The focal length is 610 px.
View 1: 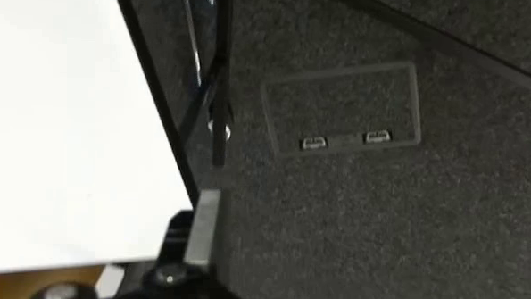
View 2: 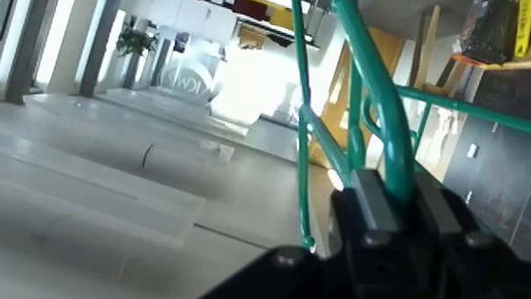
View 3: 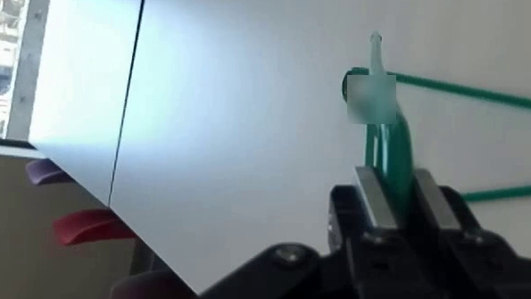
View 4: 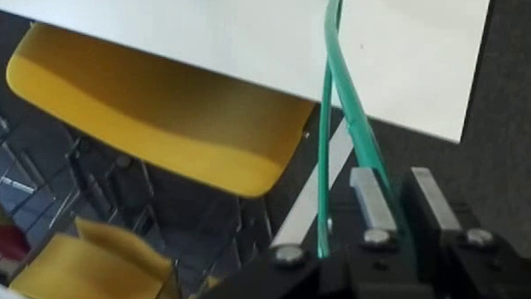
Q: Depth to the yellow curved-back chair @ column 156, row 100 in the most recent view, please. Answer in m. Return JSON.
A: {"value_m": 0.9}
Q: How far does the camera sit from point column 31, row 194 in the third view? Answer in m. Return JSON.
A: {"value_m": 3.4}
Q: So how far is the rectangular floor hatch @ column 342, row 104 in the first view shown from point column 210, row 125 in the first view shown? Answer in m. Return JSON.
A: {"value_m": 0.3}
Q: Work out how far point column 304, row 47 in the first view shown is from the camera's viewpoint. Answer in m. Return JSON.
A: {"value_m": 1.3}
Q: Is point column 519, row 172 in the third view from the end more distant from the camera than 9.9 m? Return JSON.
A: {"value": false}
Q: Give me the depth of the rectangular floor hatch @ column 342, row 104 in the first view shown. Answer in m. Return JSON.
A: {"value_m": 1.4}
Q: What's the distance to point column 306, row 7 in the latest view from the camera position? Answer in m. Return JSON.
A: {"value_m": 0.6}
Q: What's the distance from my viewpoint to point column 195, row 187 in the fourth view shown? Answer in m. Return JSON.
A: {"value_m": 2.6}
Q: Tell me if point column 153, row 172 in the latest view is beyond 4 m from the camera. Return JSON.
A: {"value": false}
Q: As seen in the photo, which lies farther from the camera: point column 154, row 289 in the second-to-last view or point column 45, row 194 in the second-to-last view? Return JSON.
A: {"value": "point column 45, row 194 in the second-to-last view"}
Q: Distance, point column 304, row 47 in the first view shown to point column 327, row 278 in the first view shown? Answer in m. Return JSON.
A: {"value_m": 0.7}
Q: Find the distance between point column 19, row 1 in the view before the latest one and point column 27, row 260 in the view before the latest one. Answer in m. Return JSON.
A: {"value_m": 1.5}
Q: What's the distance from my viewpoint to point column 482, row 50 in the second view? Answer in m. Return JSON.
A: {"value_m": 5.5}
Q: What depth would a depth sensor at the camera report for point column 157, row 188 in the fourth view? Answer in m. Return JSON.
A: {"value_m": 2.8}
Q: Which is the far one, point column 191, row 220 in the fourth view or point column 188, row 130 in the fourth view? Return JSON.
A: {"value": "point column 191, row 220 in the fourth view"}
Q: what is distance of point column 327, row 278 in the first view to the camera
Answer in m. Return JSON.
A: {"value_m": 1.7}
